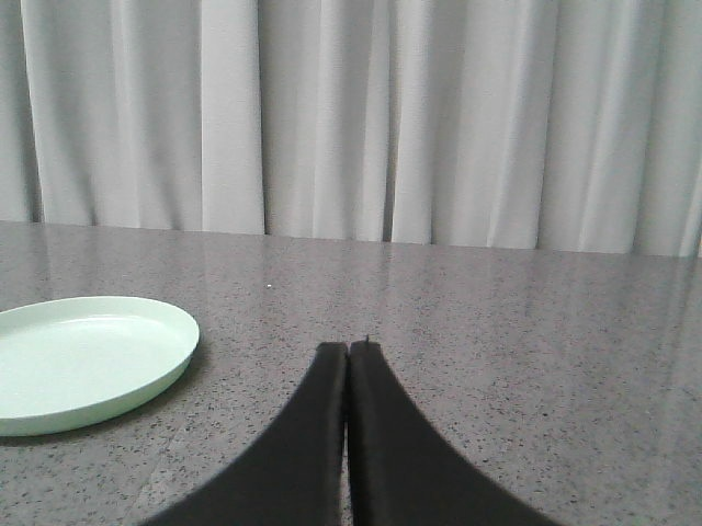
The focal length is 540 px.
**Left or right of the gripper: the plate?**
left

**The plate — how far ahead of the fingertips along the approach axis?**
0.249 meters

